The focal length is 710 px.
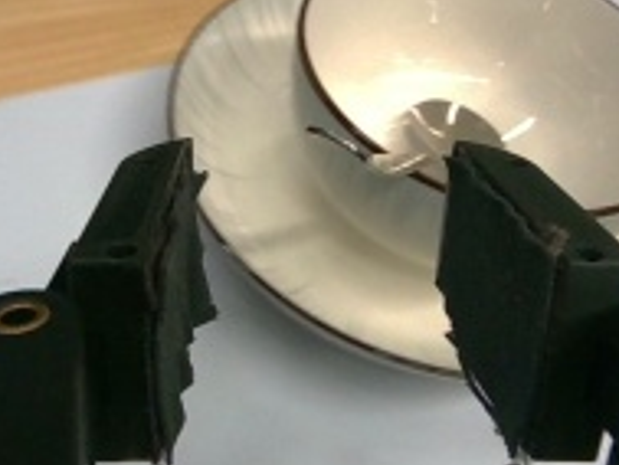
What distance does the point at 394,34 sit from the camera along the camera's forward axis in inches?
9.26

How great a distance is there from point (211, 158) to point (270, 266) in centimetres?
4.1

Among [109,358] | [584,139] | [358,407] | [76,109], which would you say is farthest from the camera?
[76,109]

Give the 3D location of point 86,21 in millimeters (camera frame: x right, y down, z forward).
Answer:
(-101, -96, 308)

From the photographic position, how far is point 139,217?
0.275 feet

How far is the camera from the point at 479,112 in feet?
0.810

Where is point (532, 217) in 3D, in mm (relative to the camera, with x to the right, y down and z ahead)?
(26, -2, 86)

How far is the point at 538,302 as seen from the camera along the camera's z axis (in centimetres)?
8.1

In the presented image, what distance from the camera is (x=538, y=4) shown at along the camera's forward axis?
0.235m

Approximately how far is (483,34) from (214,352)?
138mm

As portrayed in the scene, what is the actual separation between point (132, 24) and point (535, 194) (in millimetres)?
263

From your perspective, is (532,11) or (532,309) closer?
(532,309)

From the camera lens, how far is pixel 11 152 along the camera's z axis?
0.235 meters

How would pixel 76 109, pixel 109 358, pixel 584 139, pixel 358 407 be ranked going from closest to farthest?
pixel 109 358 → pixel 358 407 → pixel 584 139 → pixel 76 109

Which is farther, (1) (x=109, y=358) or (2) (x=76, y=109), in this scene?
(2) (x=76, y=109)

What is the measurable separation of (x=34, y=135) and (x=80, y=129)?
0.016 meters

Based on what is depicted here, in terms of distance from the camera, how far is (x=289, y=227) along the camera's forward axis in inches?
9.11

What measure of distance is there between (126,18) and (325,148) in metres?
0.172

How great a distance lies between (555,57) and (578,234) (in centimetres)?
17.2

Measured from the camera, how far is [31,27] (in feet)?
0.979

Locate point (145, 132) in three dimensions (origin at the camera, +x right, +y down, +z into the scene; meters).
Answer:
(-0.060, -0.036, 0.253)

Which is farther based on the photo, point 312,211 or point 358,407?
point 312,211

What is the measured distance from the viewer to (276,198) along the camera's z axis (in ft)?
0.779
